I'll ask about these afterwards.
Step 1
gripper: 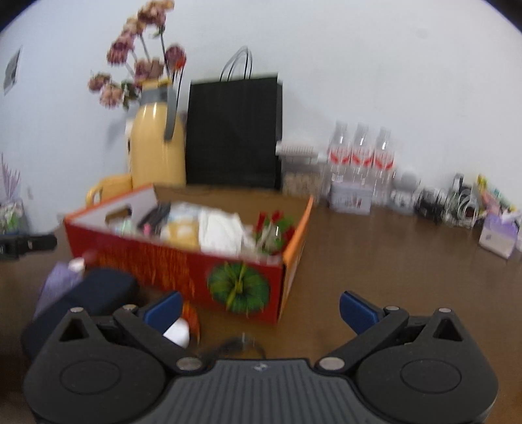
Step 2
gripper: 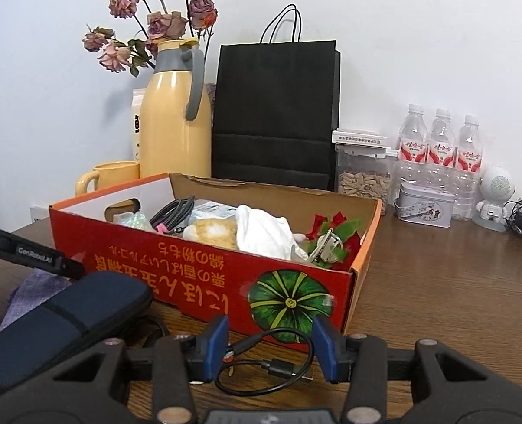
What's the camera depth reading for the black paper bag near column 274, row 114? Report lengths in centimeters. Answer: 62.4cm
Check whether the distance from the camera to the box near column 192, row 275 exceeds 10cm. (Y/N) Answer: Y
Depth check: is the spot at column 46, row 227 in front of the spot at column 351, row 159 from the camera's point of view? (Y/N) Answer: Y
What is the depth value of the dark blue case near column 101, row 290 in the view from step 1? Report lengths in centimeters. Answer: 18.8cm
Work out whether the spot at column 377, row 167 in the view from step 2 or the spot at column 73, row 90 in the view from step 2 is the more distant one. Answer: the spot at column 73, row 90 in the view from step 2
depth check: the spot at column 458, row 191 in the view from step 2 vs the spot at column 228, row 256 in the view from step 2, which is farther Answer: the spot at column 458, row 191 in the view from step 2
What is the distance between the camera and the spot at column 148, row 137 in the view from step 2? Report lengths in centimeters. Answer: 55.8cm
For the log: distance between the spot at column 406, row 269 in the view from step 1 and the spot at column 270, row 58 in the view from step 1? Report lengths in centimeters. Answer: 66.0cm
